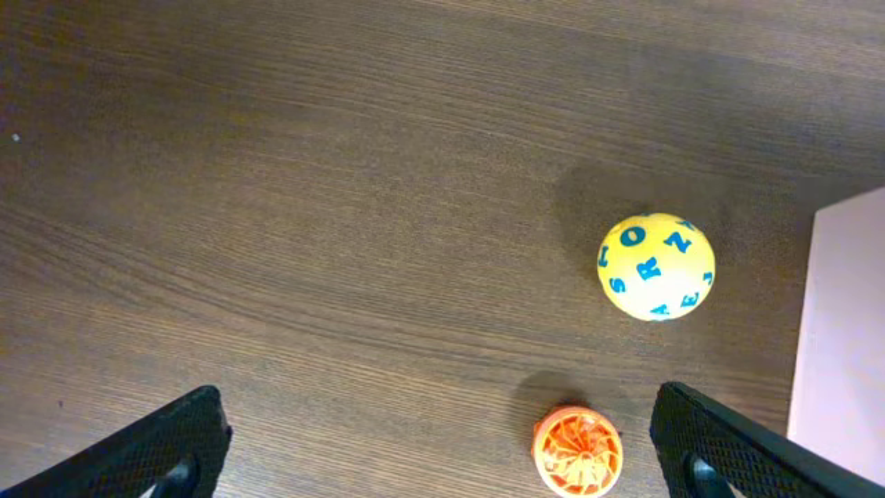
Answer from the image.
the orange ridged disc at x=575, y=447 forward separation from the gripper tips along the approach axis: 0.115 metres
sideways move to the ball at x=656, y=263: Right 0.118 metres
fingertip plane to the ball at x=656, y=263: 0.150 metres
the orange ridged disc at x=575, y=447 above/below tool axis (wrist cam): Down 0.149 metres
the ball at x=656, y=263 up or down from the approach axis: Down
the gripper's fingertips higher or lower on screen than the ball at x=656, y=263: Lower
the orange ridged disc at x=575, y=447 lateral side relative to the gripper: Right
